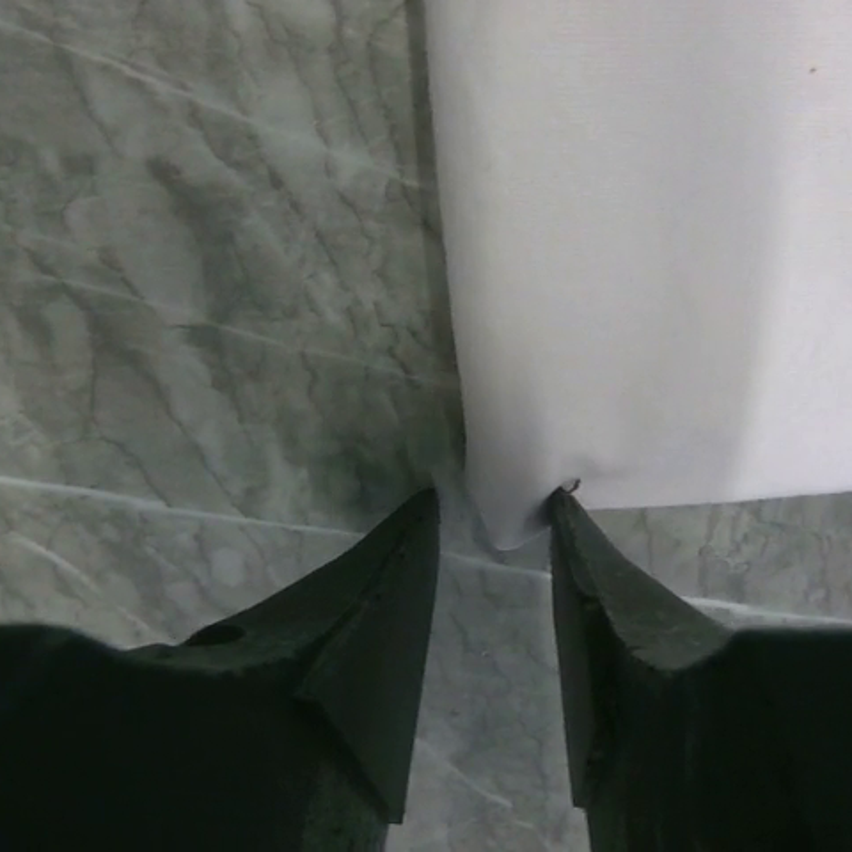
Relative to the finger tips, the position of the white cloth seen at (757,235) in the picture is higher.
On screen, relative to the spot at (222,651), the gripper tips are higher.
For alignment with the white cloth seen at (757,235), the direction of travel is right.
